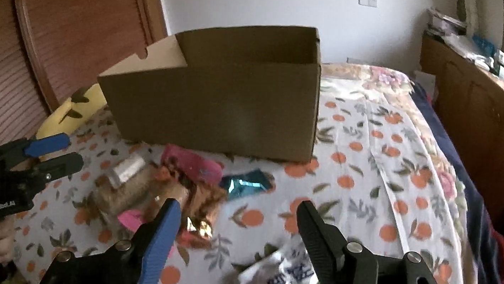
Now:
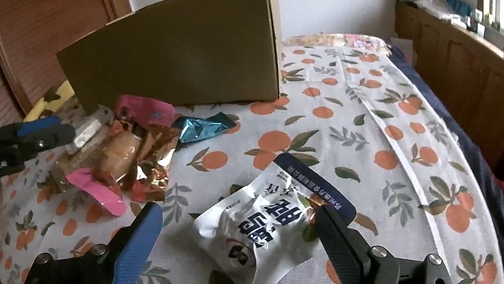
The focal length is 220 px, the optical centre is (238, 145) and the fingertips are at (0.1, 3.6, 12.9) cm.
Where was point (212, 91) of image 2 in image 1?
[252, 146]
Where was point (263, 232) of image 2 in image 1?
out of view
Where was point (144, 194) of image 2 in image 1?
[192, 241]
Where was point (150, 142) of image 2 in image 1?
[200, 198]
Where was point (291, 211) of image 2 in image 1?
[305, 271]
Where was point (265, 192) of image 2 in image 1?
[289, 256]
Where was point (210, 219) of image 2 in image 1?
[248, 276]
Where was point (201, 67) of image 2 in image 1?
[247, 127]
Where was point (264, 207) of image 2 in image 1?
[287, 269]
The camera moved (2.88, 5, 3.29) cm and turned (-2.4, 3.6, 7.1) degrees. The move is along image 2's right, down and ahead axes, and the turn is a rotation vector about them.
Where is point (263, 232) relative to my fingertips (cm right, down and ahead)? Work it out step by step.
In image 1: out of view, so can't triangulate
Depth by eye: about 10.9 cm
Right of the camera: about 1.3 cm
Down from the camera: about 4.6 cm
Offset = (right, down, depth) - fingertips = (1.3, 4.6, 10.9) - (0.1, 3.6, 12.9) = (1.2, 1.0, -2.0) cm
Would closing now pinch that exact spot? yes
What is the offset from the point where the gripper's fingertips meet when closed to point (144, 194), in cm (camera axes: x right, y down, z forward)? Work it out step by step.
In image 1: (192, 241)
Lens distortion: too large to triangulate
Depth by eye: about 15.7 cm
Right of the camera: about -7.3 cm
Down from the camera: about 3.8 cm
Offset = (right, down, depth) - fingertips = (-7.3, 3.8, 15.7) - (0.1, 3.6, 12.9) = (-7.4, 0.2, 2.8) cm
Would closing now pinch that exact spot? no
